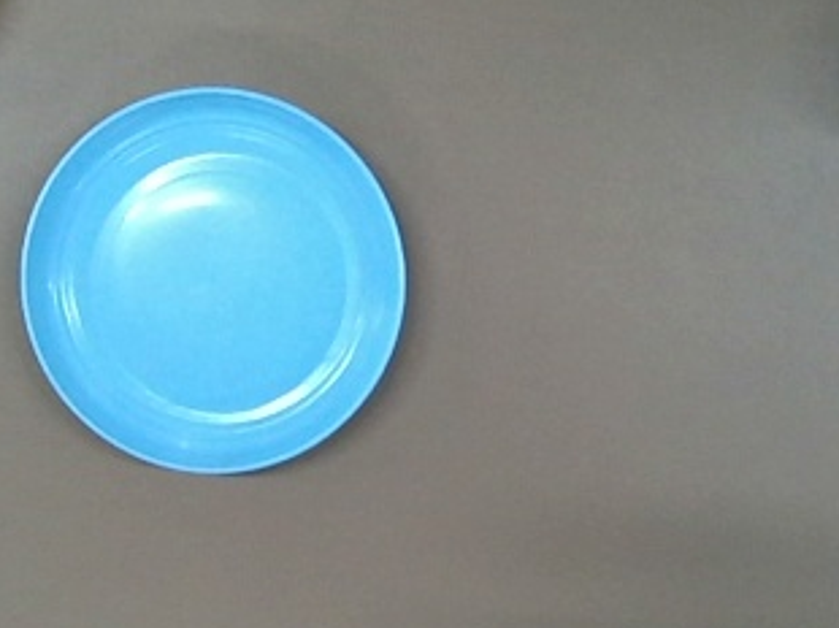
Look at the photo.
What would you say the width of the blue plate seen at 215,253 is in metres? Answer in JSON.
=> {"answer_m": 0.199}
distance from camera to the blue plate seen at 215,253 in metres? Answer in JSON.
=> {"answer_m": 0.558}
